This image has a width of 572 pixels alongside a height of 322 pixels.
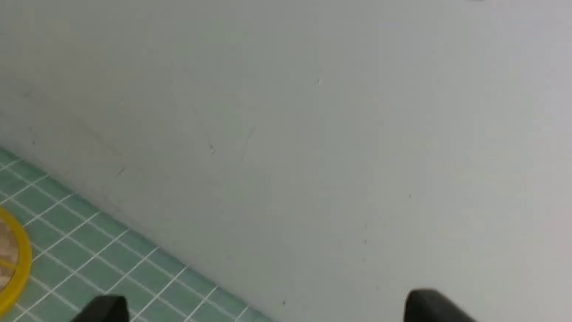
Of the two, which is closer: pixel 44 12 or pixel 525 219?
pixel 525 219

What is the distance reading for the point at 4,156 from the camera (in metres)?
0.949

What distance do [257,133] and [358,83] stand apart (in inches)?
5.49

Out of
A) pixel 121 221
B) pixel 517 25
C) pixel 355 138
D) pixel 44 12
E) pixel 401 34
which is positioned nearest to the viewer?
pixel 517 25

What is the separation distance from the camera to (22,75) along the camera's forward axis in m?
0.887

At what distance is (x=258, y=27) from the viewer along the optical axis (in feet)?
2.260

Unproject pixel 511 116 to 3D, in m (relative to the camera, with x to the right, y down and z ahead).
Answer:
(0.198, -0.039, 0.611)

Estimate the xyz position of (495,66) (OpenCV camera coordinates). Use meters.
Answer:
(0.180, -0.082, 0.598)

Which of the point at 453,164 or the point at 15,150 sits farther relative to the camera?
the point at 15,150

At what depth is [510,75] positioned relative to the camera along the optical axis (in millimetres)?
596

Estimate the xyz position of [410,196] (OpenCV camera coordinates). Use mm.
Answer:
(126, 36, 694)

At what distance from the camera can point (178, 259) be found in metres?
0.894

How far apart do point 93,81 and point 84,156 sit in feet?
0.389

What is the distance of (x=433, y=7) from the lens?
1.970 feet

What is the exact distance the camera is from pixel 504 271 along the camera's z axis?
2.238 feet

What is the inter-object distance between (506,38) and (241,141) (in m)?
0.306

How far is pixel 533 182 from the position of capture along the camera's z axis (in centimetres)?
62.8

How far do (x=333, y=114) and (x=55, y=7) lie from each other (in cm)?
37.6

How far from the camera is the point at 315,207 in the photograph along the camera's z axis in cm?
75.5

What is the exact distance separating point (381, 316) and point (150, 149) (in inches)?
13.55

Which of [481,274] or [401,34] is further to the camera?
[481,274]

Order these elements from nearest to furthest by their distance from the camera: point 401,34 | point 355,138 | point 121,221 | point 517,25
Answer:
point 517,25
point 401,34
point 355,138
point 121,221

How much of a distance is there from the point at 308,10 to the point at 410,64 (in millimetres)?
110
